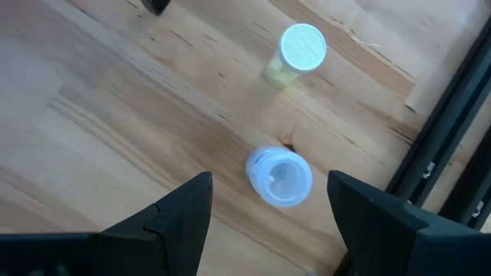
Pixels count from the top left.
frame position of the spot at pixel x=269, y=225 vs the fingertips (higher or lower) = lower
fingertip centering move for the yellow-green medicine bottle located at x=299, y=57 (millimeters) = right 16 and up 50
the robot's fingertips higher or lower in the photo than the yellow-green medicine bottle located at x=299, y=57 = lower
